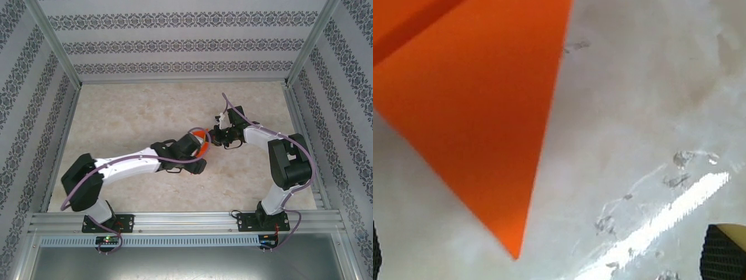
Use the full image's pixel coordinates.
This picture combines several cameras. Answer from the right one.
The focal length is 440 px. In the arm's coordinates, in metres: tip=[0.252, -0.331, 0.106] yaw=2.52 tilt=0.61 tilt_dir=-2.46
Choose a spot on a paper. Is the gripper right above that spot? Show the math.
Paper: pixel (446, 13)
Going straight down, the gripper lands at: (504, 198)
Gap right in the picture ≈ -0.023 m
Gap up in the picture ≈ 0.061 m
Picture right, in the arm's axes = (cos(yaw), sin(yaw)) = (cos(2.52), sin(2.52)) = (-0.813, 0.582)
Picture up, in the arm's axes = (-sin(yaw), cos(yaw)) = (-0.582, -0.813)
Move = gap right · picture right + gap up · picture up = -0.023 · (-0.813, 0.582) + 0.061 · (-0.582, -0.813) = (-0.017, -0.063) m
Goal = tip + move = (0.252, -0.331) + (-0.017, -0.063) = (0.235, -0.394) m
Distance to move = √((-0.017)² + (-0.063)²) = 0.065 m
Lined up (within 0.02 m)? 0.065 ≥ 0.02, so no
